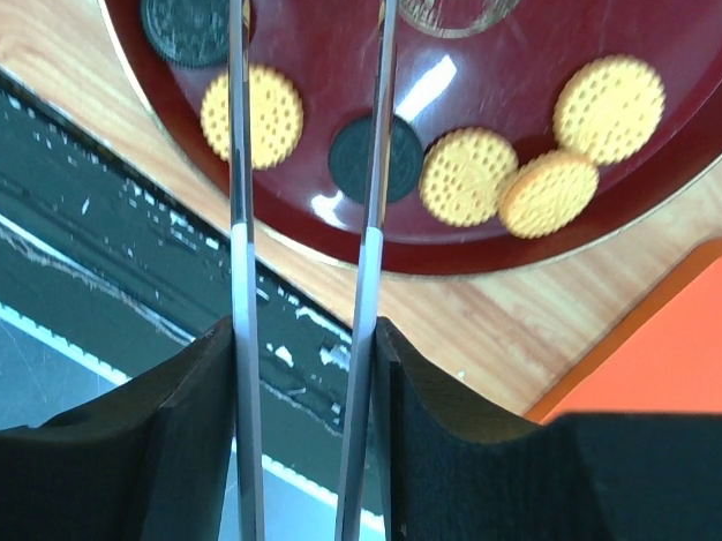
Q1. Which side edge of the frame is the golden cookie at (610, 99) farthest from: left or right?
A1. left

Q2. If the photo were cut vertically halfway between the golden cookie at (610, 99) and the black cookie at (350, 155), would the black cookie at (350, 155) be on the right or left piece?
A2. left

